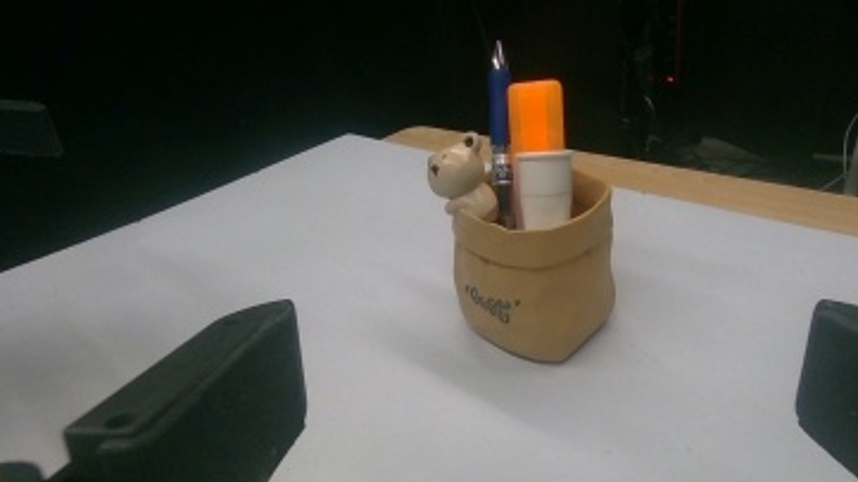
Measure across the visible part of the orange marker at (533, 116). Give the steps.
True size ~ 2.6 cm
Endpoints: (509, 116), (564, 116)
Size in pixels = 564 - 509 = 55 px
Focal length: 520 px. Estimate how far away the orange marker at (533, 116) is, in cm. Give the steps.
Distance from the camera = focal length * true size / size in pixels = 520 * 2.6 / 55 = 24.6 cm
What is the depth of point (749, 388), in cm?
23.1
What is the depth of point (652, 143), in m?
1.853
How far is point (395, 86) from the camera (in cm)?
135.3
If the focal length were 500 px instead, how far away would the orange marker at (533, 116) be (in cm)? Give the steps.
Distance from the camera = focal length * true size / size in pixels = 500 * 2.6 / 55 = 23.6 cm
